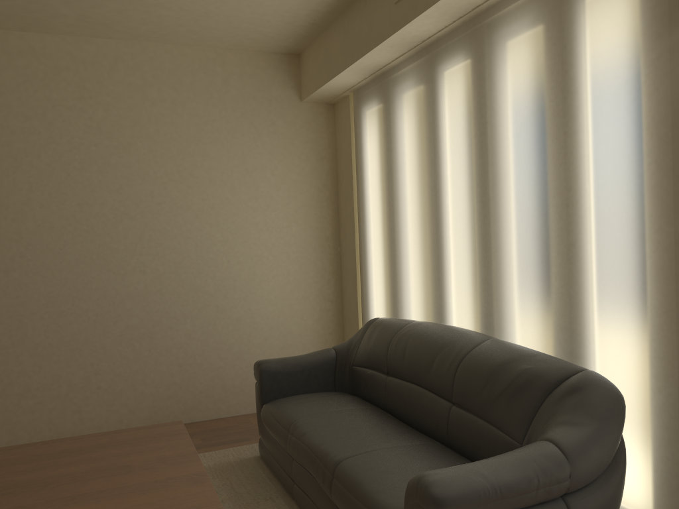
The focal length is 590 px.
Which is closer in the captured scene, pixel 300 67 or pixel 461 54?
pixel 461 54

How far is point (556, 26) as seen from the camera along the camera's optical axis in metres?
2.62

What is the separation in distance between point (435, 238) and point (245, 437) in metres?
2.03

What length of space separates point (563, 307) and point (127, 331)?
3.25m

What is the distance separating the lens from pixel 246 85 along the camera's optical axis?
485 cm

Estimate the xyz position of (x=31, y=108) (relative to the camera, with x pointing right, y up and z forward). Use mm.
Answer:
(-2228, 1058, 4255)

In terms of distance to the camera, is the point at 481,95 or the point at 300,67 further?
the point at 300,67

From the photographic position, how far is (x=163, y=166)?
4603 millimetres

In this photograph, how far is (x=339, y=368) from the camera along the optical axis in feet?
12.9

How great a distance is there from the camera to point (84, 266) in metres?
4.40

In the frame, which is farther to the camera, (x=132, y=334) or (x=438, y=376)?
(x=132, y=334)

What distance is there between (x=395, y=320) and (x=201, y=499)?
178 centimetres

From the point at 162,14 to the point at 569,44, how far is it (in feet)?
9.03

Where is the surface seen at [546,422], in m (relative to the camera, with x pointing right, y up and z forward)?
(0.79, -0.64, 2.23)

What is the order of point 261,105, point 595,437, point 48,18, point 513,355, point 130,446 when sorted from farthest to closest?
1. point 261,105
2. point 48,18
3. point 130,446
4. point 513,355
5. point 595,437

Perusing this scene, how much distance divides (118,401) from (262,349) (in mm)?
1174

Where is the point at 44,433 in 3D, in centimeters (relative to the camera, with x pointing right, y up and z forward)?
(-216, -131, 431)

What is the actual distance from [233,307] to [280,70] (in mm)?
2025

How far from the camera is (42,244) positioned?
4289 mm

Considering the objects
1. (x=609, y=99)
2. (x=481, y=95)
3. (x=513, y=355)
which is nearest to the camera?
(x=609, y=99)

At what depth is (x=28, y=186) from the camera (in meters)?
4.25

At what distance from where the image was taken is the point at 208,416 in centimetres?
475

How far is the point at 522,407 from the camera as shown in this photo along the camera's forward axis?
92.8 inches
